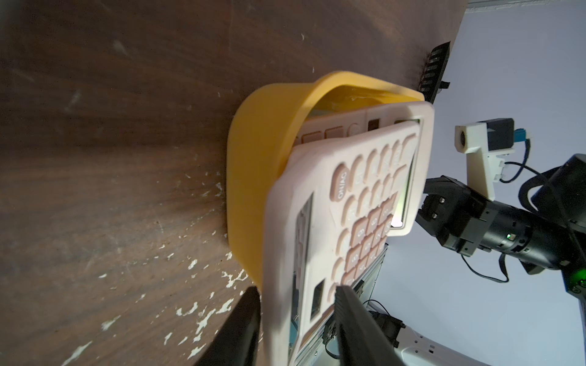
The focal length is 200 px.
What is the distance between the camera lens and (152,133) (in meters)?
0.108

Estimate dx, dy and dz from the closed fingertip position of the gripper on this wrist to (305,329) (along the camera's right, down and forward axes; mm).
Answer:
(6, 29, 21)

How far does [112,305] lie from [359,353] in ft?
0.464

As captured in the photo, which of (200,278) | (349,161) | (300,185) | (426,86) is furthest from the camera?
(426,86)

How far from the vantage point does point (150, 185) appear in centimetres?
11.5

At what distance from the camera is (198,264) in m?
0.158

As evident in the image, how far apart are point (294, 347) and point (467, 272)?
741 millimetres

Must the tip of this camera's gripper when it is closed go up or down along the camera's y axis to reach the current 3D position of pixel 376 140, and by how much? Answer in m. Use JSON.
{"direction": "up", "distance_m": 0.071}

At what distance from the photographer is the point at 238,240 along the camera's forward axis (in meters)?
0.147

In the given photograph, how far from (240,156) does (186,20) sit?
0.223 ft

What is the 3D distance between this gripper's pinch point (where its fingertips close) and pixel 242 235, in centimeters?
6.0

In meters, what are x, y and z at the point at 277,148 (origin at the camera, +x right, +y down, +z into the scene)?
(-0.008, -0.014, 0.093)

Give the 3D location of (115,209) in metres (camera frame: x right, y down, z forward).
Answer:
(-0.093, 0.014, 0.107)

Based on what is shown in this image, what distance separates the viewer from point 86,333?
116 mm

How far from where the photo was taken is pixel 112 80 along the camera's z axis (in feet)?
0.297

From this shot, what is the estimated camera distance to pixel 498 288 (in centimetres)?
57.0

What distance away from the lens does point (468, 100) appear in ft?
1.796

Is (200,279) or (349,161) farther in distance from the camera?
(200,279)

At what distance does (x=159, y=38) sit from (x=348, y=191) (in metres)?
0.115

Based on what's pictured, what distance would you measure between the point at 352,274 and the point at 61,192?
166 millimetres

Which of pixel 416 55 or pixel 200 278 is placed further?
pixel 416 55

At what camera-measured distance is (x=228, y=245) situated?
17.3 centimetres

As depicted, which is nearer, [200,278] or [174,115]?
[174,115]

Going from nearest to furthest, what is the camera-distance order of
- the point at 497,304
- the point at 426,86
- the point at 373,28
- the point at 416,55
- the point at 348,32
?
1. the point at 348,32
2. the point at 373,28
3. the point at 416,55
4. the point at 426,86
5. the point at 497,304

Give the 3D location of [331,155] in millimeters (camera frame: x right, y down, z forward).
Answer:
(15, -10, 86)

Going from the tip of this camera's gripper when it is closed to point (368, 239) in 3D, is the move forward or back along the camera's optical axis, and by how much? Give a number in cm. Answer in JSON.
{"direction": "forward", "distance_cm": 5.0}

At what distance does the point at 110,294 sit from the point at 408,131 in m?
0.204
